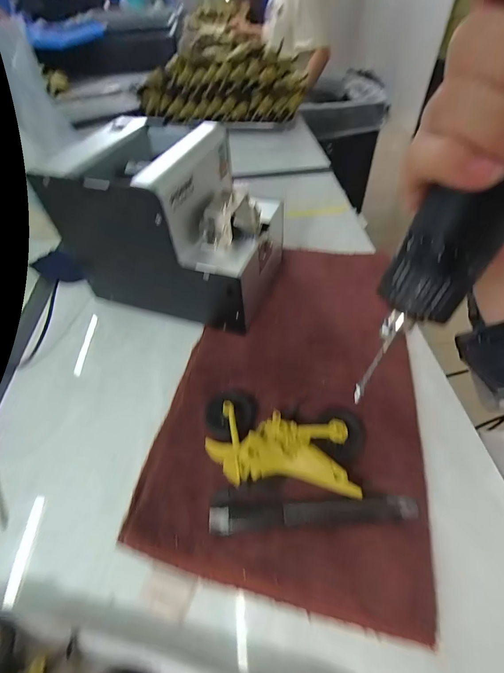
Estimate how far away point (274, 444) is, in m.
0.23
